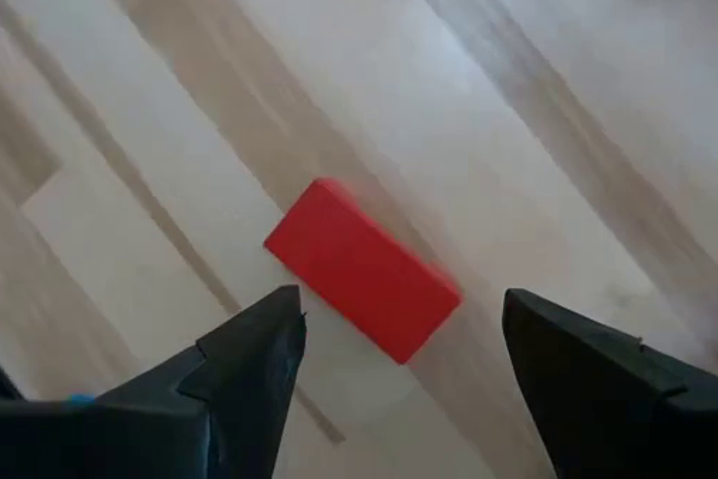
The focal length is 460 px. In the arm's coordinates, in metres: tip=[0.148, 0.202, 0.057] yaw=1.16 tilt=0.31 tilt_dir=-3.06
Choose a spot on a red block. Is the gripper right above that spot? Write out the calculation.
Red block: pixel (362, 269)
Where the gripper would land: (413, 277)
Error right in the image ≈ -0.016 m
Error up in the image ≈ 0.003 m
Image right, in the arm's axes = (cos(yaw), sin(yaw)) = (cos(1.16), sin(1.16)) = (0.399, 0.917)
Image up, in the arm's axes = (-sin(yaw), cos(yaw)) = (-0.917, 0.399)
Move = error right × image right + error up × image up = -0.016 × (0.399, 0.917) + 0.003 × (-0.917, 0.399) = (-0.009, -0.013) m
Target = tip + move = (0.148, 0.202) + (-0.009, -0.013) = (0.139, 0.189) m
Distance to move = √((-0.009)² + (-0.013)²) = 0.016 m
Lined up (within 0.02 m)? 0.016 < 0.02, so yes
